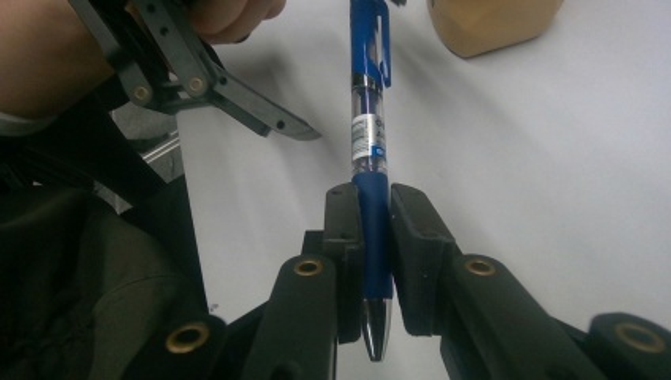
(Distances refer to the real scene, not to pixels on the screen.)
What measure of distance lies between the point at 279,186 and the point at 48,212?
20.3 cm

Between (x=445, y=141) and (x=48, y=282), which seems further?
(x=48, y=282)

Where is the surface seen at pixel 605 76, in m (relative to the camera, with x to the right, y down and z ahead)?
(0.136, -0.057, 0.173)

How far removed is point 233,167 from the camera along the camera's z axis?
221 millimetres

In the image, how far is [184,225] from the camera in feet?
1.109

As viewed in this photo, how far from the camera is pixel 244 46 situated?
27.9cm

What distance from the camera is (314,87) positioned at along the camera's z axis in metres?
0.232

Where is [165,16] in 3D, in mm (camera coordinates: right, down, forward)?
(-66, -67, 131)

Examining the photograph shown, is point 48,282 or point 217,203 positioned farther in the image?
point 48,282

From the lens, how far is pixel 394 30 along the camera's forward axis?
9.24 inches

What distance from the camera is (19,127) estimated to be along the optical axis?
266 mm

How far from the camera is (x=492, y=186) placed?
6.48 inches

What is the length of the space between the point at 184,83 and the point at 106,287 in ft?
0.644

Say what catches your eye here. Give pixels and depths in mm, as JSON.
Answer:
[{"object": "blue pen", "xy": [369, 119], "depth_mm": 98}]

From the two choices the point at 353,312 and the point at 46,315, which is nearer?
the point at 353,312

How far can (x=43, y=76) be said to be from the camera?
23.8cm

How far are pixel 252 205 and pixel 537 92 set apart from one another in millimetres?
168

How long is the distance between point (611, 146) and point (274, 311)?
17.3cm
